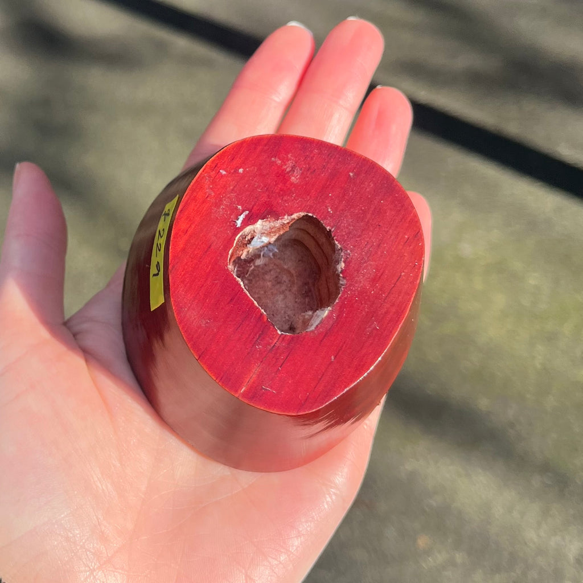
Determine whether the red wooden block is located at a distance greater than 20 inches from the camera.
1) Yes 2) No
2

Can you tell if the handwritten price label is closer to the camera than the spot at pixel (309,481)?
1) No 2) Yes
2

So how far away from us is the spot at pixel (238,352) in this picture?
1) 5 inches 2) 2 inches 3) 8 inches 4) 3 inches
3

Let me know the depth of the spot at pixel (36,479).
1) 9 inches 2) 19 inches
1

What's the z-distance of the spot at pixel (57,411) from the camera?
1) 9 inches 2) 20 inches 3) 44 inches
1

